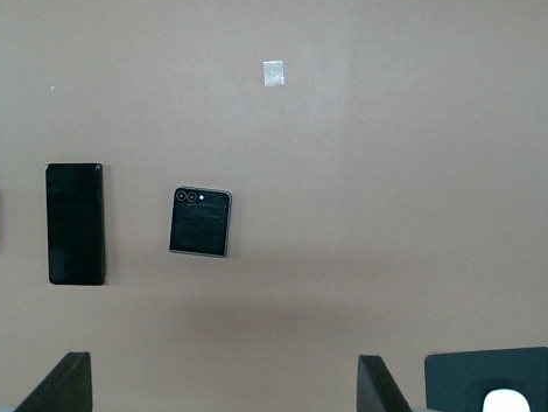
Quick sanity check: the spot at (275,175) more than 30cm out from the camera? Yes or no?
yes
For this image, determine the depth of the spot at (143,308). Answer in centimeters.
58.8
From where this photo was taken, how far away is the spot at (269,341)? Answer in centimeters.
59.2
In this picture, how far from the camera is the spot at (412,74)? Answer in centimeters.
54.7
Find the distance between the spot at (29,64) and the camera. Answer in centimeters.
54.7
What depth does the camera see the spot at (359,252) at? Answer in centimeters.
57.6
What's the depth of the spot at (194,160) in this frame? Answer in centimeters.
56.2
